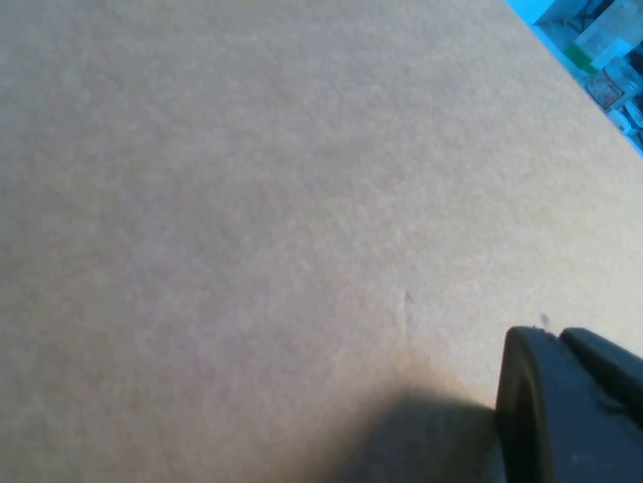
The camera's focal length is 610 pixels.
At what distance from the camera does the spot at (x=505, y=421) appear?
About 4.4 inches
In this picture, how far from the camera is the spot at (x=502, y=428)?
About 4.5 inches
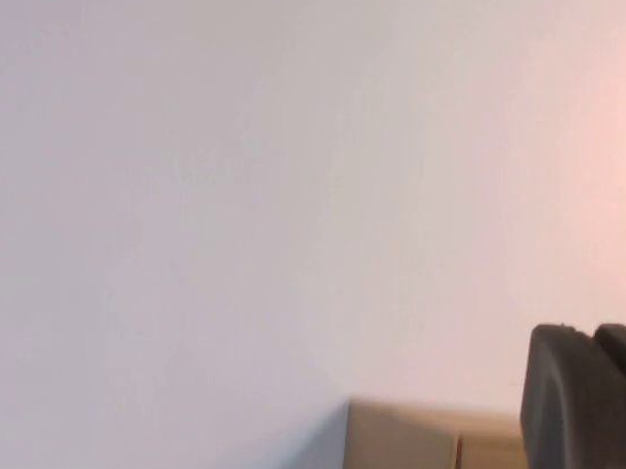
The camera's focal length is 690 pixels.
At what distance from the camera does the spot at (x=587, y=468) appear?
About 2.9 inches
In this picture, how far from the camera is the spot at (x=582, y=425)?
About 3.2 inches
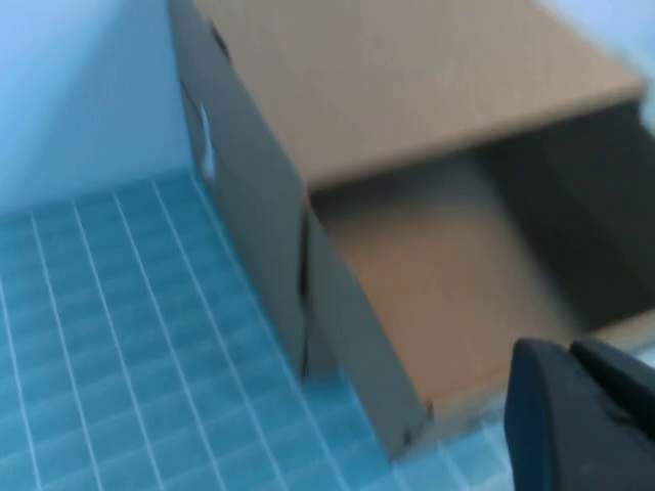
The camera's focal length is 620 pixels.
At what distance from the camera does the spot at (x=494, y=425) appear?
About 22.5 inches
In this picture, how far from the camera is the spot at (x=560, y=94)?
About 18.1 inches
